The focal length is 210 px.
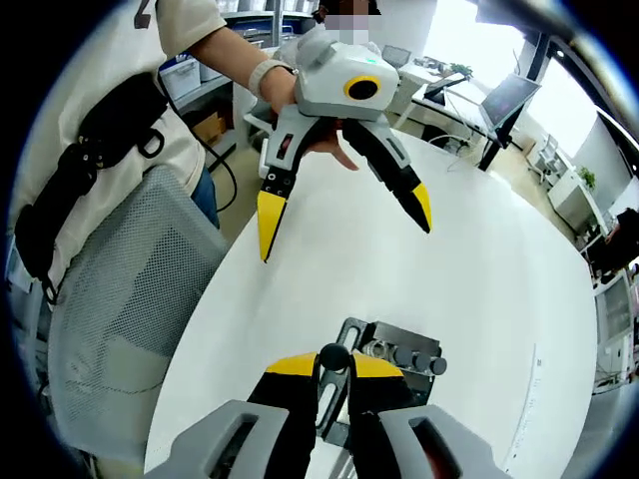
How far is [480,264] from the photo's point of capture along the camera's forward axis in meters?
0.304

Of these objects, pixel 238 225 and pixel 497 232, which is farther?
pixel 238 225

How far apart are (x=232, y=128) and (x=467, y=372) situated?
2.019 m

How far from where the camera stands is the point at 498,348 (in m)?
0.231

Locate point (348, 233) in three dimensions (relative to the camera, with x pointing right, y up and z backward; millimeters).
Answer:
(30, 29, -308)

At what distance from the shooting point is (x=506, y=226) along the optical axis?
1.197 ft

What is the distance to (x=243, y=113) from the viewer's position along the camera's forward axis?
804mm

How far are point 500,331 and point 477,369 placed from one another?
8.3 centimetres

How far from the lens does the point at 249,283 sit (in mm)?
258

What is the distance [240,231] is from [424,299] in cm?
106.6

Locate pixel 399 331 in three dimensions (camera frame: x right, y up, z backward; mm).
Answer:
(75, -84, -203)

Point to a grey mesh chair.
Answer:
(129, 319)

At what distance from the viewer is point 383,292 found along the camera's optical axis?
26.8 cm

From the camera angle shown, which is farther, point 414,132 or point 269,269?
point 414,132

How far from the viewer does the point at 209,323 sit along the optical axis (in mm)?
226

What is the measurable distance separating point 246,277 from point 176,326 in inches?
5.41

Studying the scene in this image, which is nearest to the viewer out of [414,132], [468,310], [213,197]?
[468,310]

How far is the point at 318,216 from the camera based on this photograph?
31.9cm
